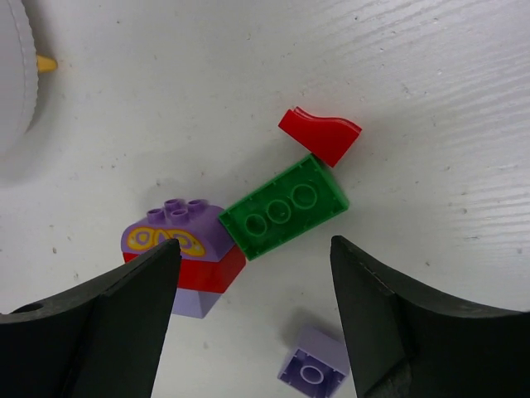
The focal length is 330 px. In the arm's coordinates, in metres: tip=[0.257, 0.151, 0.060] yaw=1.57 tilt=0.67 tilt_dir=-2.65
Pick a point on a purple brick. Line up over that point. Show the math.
Purple brick: pixel (315, 368)
Where the gripper would land: (272, 225)
Gap right in the picture ~ 0.026 m
Gap up in the picture ~ -0.080 m
Picture right, in the arm's axes = (cos(yaw), sin(yaw)) = (cos(1.57), sin(1.57)) = (0.001, 1.000)
Picture up, in the arm's axes = (-sin(yaw), cos(yaw)) = (-1.000, 0.001)
Move = gap right * picture right + gap up * picture up = 0.026 * (0.001, 1.000) + (-0.080) * (-1.000, 0.001) = (0.080, 0.026) m
Goal = tip + move = (0.257, 0.151) + (0.080, 0.026) = (0.337, 0.177) m
Length of the move = sqrt(0.080**2 + 0.026**2) = 0.084 m
Already lined up (within 0.02 m)? 0.084 >= 0.02, so no
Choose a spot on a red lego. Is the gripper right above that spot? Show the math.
Red lego: pixel (328, 137)
Where the gripper would land: (272, 225)
Gap right in the picture ~ 0.027 m
Gap up in the picture ~ 0.046 m
Picture right, in the arm's axes = (cos(yaw), sin(yaw)) = (cos(1.57), sin(1.57)) = (0.001, 1.000)
Picture up, in the arm's axes = (-sin(yaw), cos(yaw)) = (-1.000, 0.001)
Move = gap right * picture right + gap up * picture up = 0.027 * (0.001, 1.000) + 0.046 * (-1.000, 0.001) = (-0.046, 0.027) m
Goal = tip + move = (0.257, 0.151) + (-0.046, 0.027) = (0.211, 0.178) m
Length of the move = sqrt((-0.046)**2 + 0.027**2) = 0.053 m
Lined up (within 0.02 m)? 0.053 >= 0.02, so no
